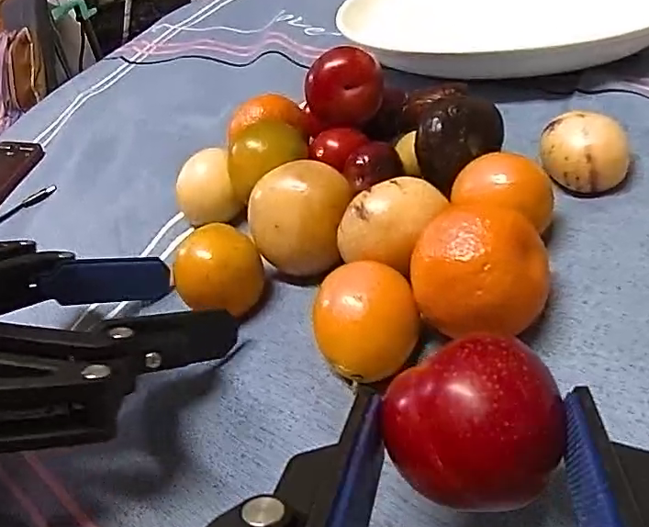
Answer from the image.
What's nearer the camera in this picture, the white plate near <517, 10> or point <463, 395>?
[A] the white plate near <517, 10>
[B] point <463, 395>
[B]
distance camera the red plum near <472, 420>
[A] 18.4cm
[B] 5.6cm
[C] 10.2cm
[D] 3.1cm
[C]
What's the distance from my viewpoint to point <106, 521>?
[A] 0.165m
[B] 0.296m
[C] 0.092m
[A]
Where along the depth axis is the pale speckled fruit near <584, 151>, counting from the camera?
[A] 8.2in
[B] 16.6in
[A]
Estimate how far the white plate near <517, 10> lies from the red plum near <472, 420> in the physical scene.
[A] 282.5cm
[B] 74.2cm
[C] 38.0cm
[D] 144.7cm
[C]
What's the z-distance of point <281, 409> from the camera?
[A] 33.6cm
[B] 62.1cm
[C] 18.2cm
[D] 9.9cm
[C]
